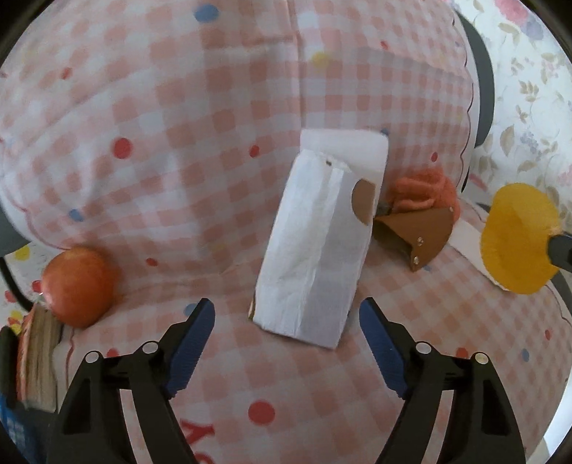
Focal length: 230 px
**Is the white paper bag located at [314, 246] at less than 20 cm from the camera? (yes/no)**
Yes.

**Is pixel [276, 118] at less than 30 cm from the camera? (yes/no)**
Yes.

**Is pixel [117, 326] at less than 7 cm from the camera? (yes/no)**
No.

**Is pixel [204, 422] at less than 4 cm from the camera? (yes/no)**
No.

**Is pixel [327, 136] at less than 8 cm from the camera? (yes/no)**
No.

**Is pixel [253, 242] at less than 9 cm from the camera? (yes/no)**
No.

